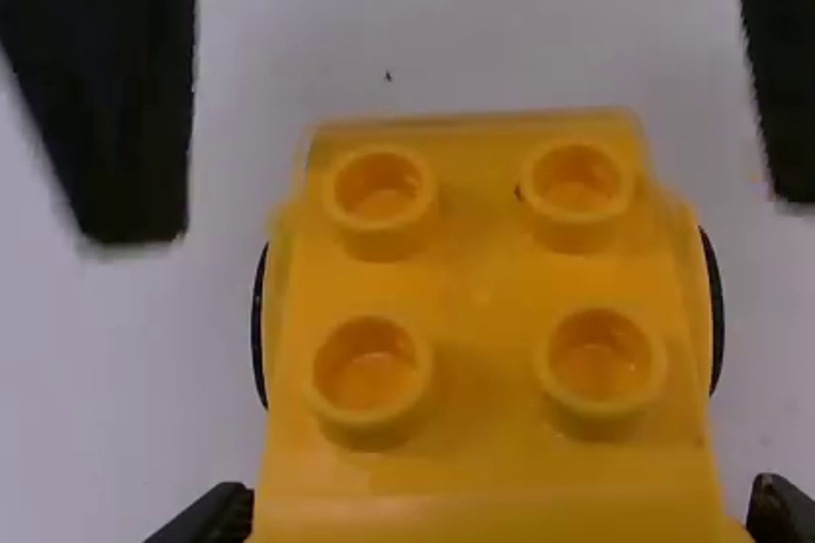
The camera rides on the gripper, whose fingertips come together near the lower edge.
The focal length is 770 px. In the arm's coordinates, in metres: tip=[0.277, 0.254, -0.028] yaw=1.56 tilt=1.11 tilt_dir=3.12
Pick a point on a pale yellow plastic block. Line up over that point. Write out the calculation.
Pale yellow plastic block: pixel (492, 522)
Going straight down, the gripper lands at: (497, 524)
Error right in the image ≈ 0.000 m
Error up in the image ≈ -0.012 m
Image right, in the arm's axes = (cos(yaw), sin(yaw)) = (cos(1.56), sin(1.56)) = (0.011, 1.000)
Image up, in the arm's axes = (-sin(yaw), cos(yaw)) = (-1.000, 0.011)
Move = error right × image right + error up × image up = 0.000 × (0.011, 1.000) + (-0.012) × (-1.000, 0.011) = (0.012, 0.000) m
Target = tip + move = (0.277, 0.254) + (0.012, 0.000) = (0.289, 0.254) m
Length of the move = √(0.012² + 0.000²) = 0.012 m
Lined up before the move (within 0.02 m)? 0.012 < 0.02, so yes
